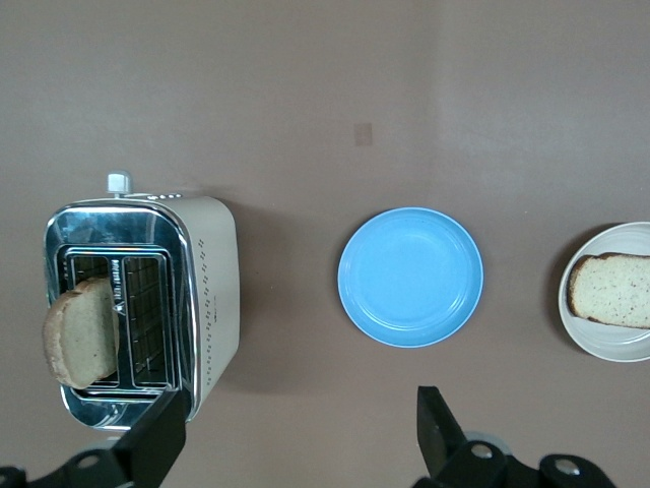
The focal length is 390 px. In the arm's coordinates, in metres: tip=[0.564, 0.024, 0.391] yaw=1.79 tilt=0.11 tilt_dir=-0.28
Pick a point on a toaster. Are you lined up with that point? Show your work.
Toaster: at (164, 248)
Where the gripper would land: (335, 240)
Offset right in the picture ~ -0.161 m
Offset up in the picture ~ 0.024 m, ignoring height (the point only appears below the landing spot because of the viewpoint)
Picture right, in the arm's axes = (cos(yaw), sin(yaw)) = (cos(1.79), sin(1.79)) = (-0.217, 0.976)
Picture up, in the arm's axes = (-sin(yaw), cos(yaw)) = (-0.976, -0.217)
Move = offset right * picture right + offset up * picture up = -0.161 * (-0.217, 0.976) + 0.024 * (-0.976, -0.217) = (0.012, -0.162) m
Goal = tip + move = (0.564, 0.024) + (0.012, -0.162) = (0.576, -0.138) m
Distance to move = sqrt(0.012**2 + (-0.162)**2) = 0.162 m
Lined up (within 0.02 m)? 0.162 >= 0.02, so no
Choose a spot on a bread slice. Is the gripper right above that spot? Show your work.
Bread slice: at (79, 327)
Where the gripper would land: (335, 240)
Offset right in the picture ~ -0.243 m
Offset up in the picture ~ -0.049 m
Picture right, in the arm's axes = (cos(yaw), sin(yaw)) = (cos(1.79), sin(1.79)) = (-0.217, 0.976)
Picture up, in the arm's axes = (-sin(yaw), cos(yaw)) = (-0.976, -0.217)
Move = offset right * picture right + offset up * picture up = -0.243 * (-0.217, 0.976) + (-0.049) * (-0.976, -0.217) = (0.101, -0.227) m
Goal = tip + move = (0.564, 0.024) + (0.101, -0.227) = (0.665, -0.203) m
Distance to move = sqrt(0.101**2 + (-0.227)**2) = 0.248 m
Lined up (within 0.02 m)? 0.248 >= 0.02, so no
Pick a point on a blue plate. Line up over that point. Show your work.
Blue plate: at (411, 266)
Where the gripper would land: (335, 240)
Offset right in the picture ~ 0.106 m
Offset up in the picture ~ -0.037 m
Picture right, in the arm's axes = (cos(yaw), sin(yaw)) = (cos(1.79), sin(1.79)) = (-0.217, 0.976)
Picture up, in the arm's axes = (-sin(yaw), cos(yaw)) = (-0.976, -0.217)
Move = offset right * picture right + offset up * picture up = 0.106 * (-0.217, 0.976) + (-0.037) * (-0.976, -0.217) = (0.013, 0.111) m
Goal = tip + move = (0.564, 0.024) + (0.013, 0.111) = (0.577, 0.135) m
Distance to move = sqrt(0.013**2 + 0.111**2) = 0.112 m
Lined up to begin with (within 0.02 m)? 0.112 >= 0.02, so no
